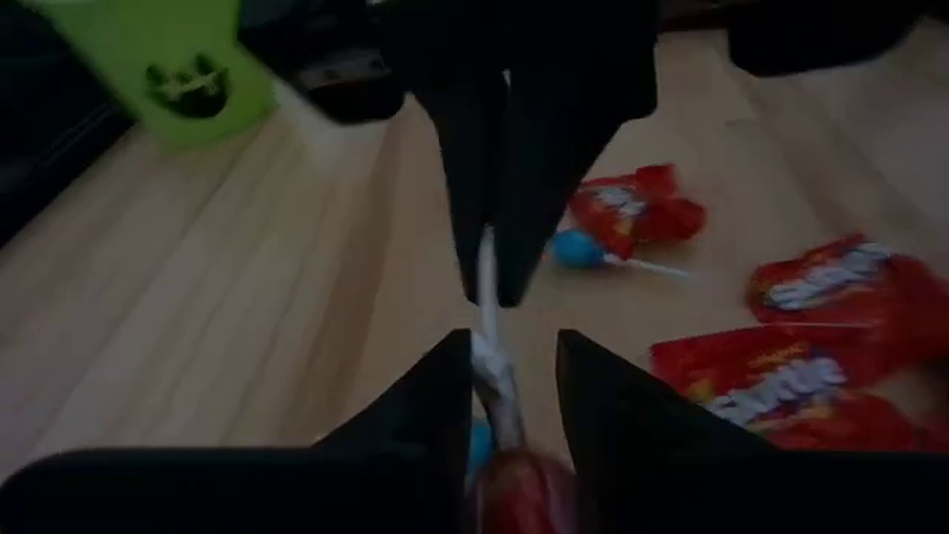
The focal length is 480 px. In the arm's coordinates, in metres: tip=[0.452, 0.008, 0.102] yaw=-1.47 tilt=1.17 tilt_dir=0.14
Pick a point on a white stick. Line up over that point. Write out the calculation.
White stick: at (490, 318)
Where the gripper would land: (530, 519)
Offset right in the image ≈ -0.007 m
Offset up in the image ≈ 0.008 m
Image right, in the arm's axes = (cos(yaw), sin(yaw)) = (cos(-1.47), sin(-1.47)) = (0.101, -0.995)
Image up, in the arm's axes = (-sin(yaw), cos(yaw)) = (0.995, 0.101)
Move = offset right × image right + offset up × image up = -0.007 × (0.101, -0.995) + 0.008 × (0.995, 0.101) = (0.007, 0.008) m
Target = tip + move = (0.452, 0.008) + (0.007, 0.008) = (0.459, 0.016) m
Distance to move = √(0.007² + 0.008²) = 0.011 m
Lined up before the move (within 0.02 m)? 0.011 < 0.02, so yes
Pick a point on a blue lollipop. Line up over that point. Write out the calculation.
Blue lollipop: at (579, 251)
Where the gripper would land: (530, 519)
Offset right in the image ≈ 0.035 m
Offset up in the image ≈ 0.125 m
Image right, in the arm's axes = (cos(yaw), sin(yaw)) = (cos(-1.47), sin(-1.47)) = (0.101, -0.995)
Image up, in the arm's axes = (-sin(yaw), cos(yaw)) = (0.995, 0.101)
Move = offset right × image right + offset up × image up = 0.035 × (0.101, -0.995) + 0.125 × (0.995, 0.101) = (0.128, -0.022) m
Target = tip + move = (0.452, 0.008) + (0.128, -0.022) = (0.580, -0.014) m
Distance to move = √(0.128² + (-0.022)²) = 0.130 m
Lined up before the move (within 0.02 m)? 0.130 ≥ 0.02, so no
